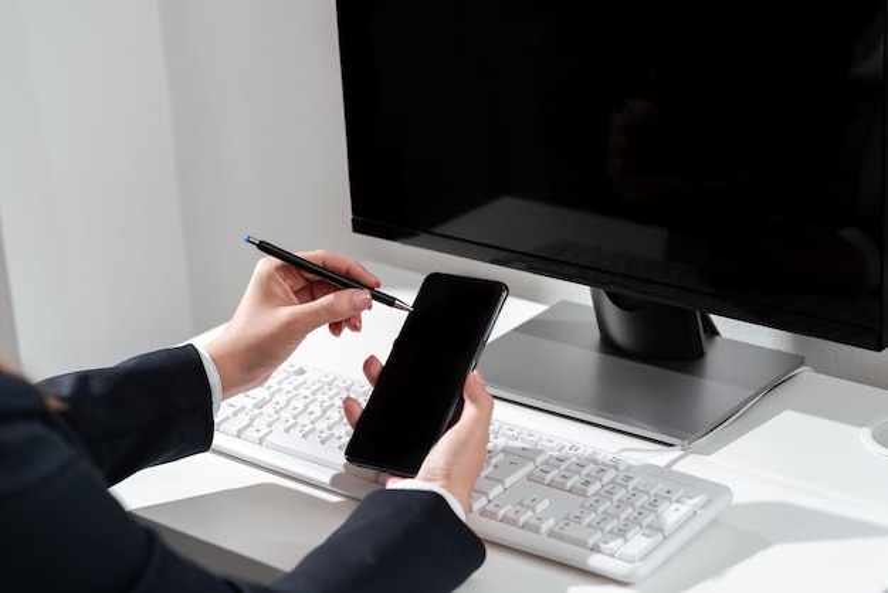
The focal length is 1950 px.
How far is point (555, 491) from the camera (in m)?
1.328
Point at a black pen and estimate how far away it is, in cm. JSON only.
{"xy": [325, 273], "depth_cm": 147.2}
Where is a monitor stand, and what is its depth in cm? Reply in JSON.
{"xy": [626, 383], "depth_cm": 151.0}
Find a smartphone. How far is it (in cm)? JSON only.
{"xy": [426, 372], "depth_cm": 140.5}
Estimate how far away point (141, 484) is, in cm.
139.6
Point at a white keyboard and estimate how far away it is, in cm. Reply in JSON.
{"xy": [507, 490], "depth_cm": 133.3}
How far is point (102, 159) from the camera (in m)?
1.967
